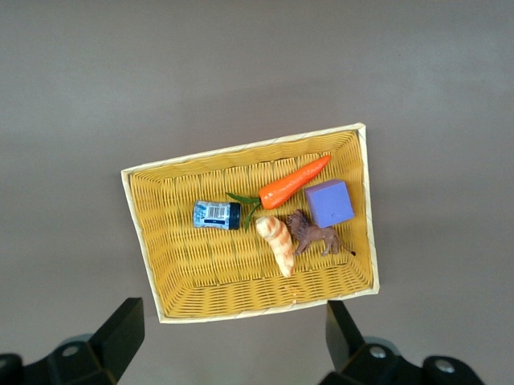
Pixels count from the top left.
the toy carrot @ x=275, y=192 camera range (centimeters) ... 52.4
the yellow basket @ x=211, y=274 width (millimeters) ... 382
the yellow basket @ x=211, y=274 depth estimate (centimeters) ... 58.6
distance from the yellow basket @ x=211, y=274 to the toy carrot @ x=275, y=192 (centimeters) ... 20.4
